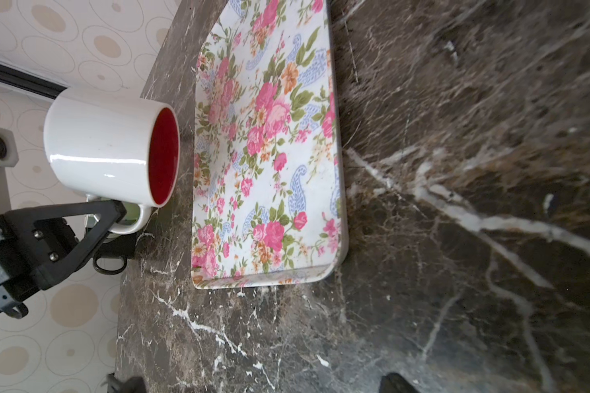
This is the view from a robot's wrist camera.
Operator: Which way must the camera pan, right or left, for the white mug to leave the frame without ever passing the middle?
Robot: Right
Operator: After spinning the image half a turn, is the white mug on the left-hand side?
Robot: No
